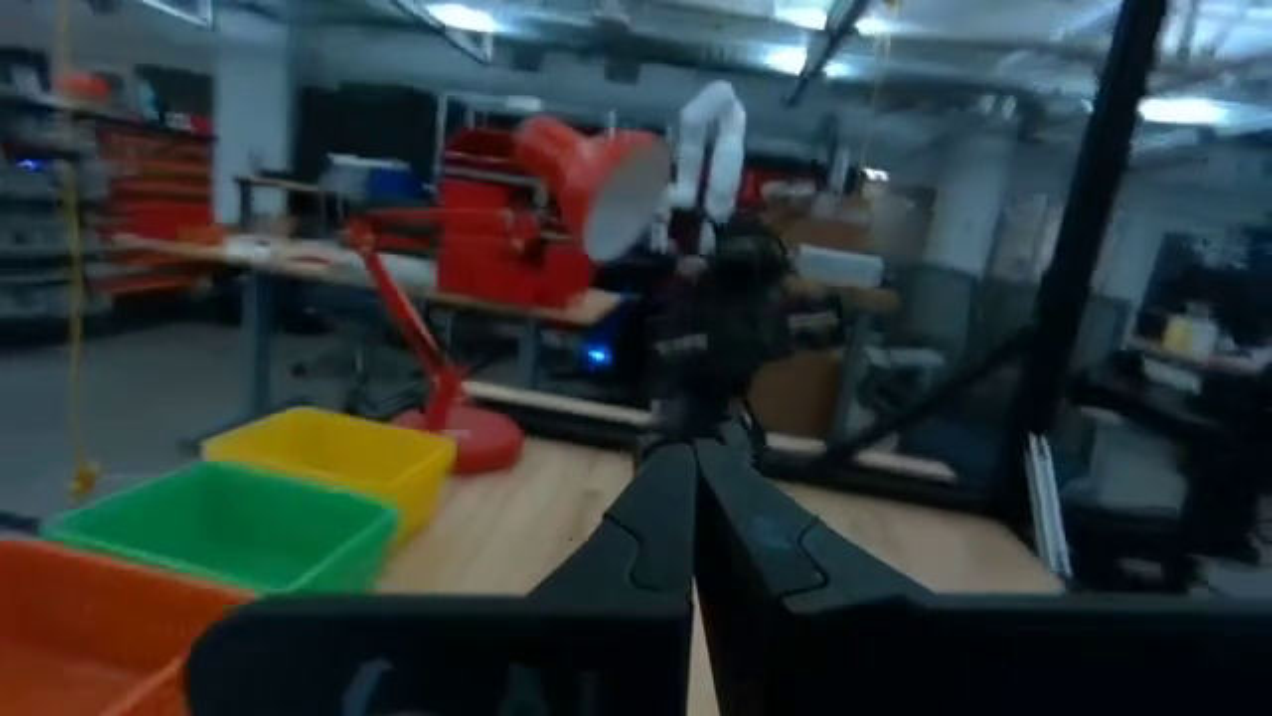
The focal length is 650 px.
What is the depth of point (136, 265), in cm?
381.6
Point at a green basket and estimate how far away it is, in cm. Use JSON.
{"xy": [259, 530], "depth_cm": 44.1}
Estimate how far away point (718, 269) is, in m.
0.603
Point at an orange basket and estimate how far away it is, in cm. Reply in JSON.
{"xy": [104, 619], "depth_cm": 32.2}
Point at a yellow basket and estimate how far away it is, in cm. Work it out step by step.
Pixel: (372, 458)
Edge pixels: (262, 418), (437, 499)
Size in pixels = √((437 - 262)² + (499 - 418)²) = 193 px
True size ≈ 16.1 cm
Distance from the camera = focal length × true size / size in pixels = 650 × 16.1 / 193 = 54.2 cm
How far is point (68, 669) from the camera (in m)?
0.323
